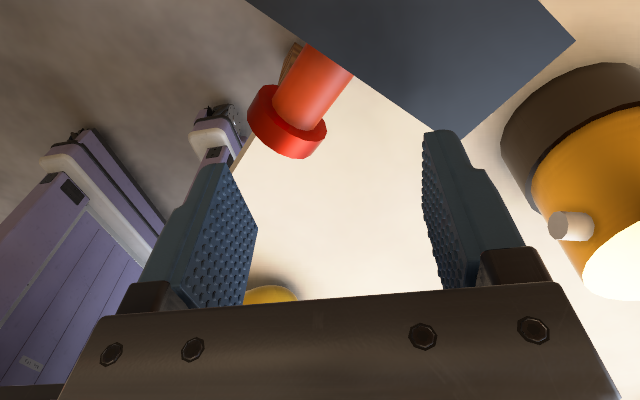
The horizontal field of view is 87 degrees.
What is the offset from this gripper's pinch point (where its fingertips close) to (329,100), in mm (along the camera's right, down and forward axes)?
(1, -45, 39)

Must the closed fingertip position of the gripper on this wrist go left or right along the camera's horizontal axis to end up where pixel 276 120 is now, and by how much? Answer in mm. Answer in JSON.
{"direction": "left", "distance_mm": 26}

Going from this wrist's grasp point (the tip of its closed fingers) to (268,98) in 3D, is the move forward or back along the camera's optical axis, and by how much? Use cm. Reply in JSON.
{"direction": "forward", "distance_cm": 4.9}

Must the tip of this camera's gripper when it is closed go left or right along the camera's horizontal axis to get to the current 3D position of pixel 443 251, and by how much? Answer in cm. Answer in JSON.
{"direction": "right", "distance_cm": 3.4}

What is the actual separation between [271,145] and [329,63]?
1.99 inches

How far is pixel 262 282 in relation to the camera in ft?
1.409

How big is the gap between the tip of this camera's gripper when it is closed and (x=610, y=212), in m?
0.152

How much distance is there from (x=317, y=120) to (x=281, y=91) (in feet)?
0.078

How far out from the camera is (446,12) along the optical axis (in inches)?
4.34

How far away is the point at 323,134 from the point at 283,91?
0.033 meters

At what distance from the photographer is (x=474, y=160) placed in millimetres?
287

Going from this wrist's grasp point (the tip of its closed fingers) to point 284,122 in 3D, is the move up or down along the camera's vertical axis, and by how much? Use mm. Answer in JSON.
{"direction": "up", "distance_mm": 35}

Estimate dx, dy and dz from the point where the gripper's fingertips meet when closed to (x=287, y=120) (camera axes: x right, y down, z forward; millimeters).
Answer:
(-20, -36, 44)

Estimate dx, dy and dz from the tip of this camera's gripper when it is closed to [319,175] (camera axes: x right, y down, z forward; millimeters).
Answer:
(-4, -17, 172)

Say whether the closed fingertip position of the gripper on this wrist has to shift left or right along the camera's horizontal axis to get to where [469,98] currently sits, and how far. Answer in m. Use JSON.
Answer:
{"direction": "right", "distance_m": 0.054}

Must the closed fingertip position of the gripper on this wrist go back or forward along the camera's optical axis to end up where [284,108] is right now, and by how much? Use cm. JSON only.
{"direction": "forward", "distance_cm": 4.2}

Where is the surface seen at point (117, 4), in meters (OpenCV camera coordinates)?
(-0.516, -0.498, 0.865)

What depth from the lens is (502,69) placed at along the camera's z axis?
12.3 cm

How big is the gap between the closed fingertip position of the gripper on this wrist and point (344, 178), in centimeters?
17.6

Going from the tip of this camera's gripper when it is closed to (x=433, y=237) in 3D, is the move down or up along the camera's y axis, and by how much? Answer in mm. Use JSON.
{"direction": "down", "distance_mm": 18}
